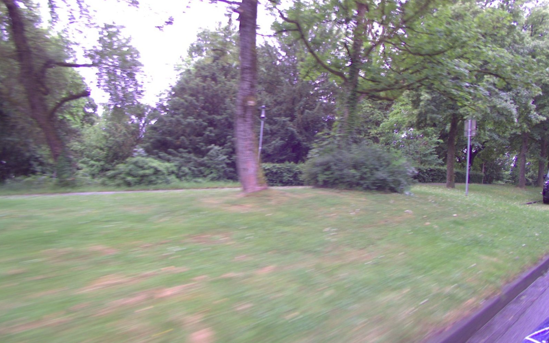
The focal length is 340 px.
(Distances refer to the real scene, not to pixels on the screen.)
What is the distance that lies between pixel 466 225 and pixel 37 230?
7.57m

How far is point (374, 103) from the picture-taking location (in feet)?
97.4

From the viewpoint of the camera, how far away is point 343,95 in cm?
1154

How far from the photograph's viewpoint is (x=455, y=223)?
719cm

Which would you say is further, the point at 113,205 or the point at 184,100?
the point at 184,100

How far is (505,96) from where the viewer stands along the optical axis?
53.8 feet

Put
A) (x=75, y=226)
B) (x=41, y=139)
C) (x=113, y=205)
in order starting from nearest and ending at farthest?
(x=75, y=226)
(x=113, y=205)
(x=41, y=139)

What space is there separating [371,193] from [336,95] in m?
3.91

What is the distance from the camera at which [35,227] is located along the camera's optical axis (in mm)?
4741

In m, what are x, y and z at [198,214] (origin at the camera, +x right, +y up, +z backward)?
(-1.39, -0.76, -6.19)

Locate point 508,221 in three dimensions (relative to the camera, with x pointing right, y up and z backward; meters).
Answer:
(5.27, -1.07, -7.98)

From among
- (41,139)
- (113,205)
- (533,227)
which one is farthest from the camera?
(41,139)

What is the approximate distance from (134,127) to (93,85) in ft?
46.2

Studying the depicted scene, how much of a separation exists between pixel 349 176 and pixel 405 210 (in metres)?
2.17

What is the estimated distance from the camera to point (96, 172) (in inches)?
1087

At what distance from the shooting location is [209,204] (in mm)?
7044

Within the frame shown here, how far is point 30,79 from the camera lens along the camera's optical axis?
45.1ft

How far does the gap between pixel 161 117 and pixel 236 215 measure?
14986mm

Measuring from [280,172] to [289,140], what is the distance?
6.82 ft

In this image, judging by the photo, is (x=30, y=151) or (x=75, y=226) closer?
(x=75, y=226)

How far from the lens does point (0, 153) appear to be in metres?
21.0

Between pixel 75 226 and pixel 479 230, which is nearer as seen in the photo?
pixel 75 226

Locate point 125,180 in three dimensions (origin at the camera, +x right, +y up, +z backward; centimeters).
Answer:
(-706, -40, -1599)
